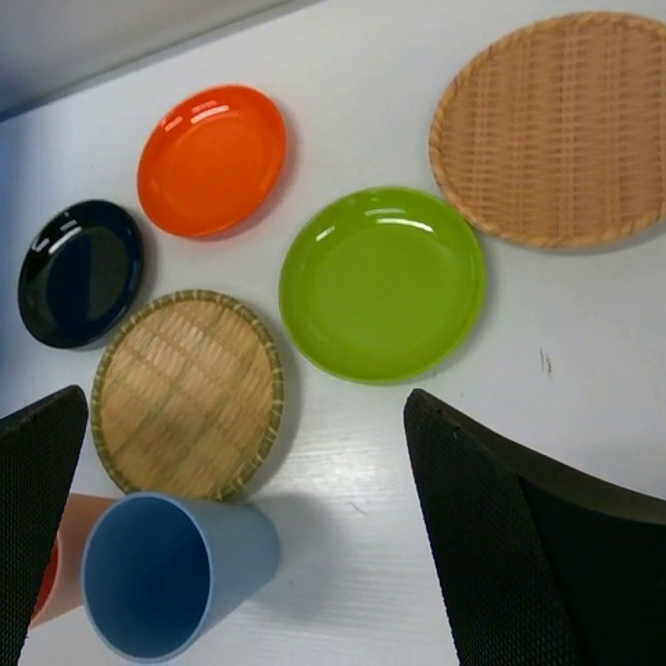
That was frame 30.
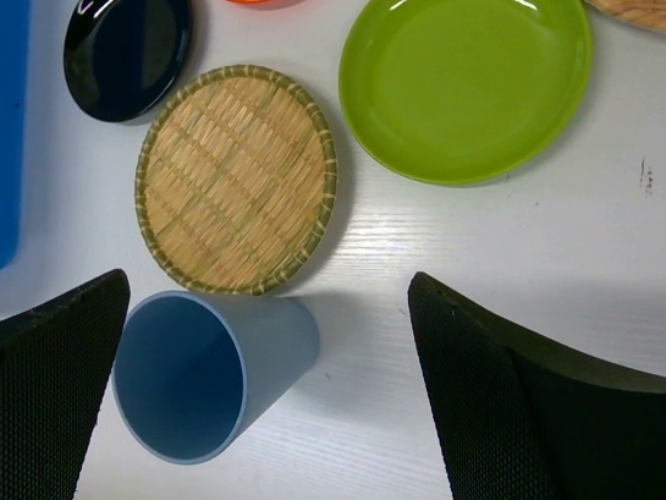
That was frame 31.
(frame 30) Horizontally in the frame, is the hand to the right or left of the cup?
right
